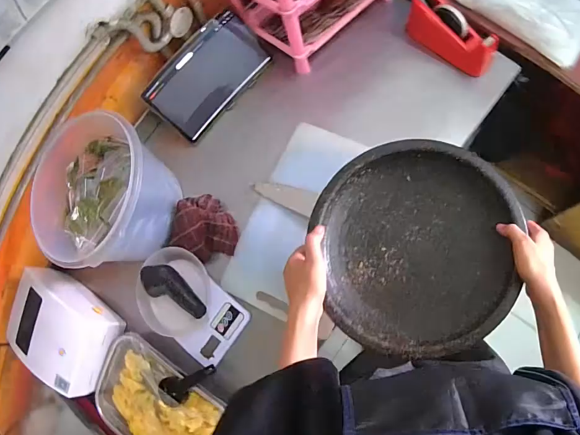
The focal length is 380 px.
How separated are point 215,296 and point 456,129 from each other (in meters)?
0.545

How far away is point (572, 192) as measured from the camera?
3.664 feet

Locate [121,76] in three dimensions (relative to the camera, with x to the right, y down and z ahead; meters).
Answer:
(-0.360, -0.286, 0.690)

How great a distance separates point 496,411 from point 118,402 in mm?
722

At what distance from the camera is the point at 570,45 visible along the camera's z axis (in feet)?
1.918

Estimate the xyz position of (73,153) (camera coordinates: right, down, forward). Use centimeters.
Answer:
(-41.9, -12.6, 63.4)

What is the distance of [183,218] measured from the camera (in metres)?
0.674

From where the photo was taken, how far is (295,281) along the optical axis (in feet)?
1.608

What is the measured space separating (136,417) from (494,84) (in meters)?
0.998

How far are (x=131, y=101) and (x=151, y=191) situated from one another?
0.260m

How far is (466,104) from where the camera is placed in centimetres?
68.0

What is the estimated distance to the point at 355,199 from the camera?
1.769 feet

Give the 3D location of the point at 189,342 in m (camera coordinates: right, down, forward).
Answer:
(-0.199, 0.224, 0.676)

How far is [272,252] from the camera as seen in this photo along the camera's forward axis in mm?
690

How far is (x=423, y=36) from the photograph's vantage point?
0.700 meters

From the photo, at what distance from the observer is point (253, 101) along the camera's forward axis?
0.777m

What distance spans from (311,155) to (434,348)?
0.421m
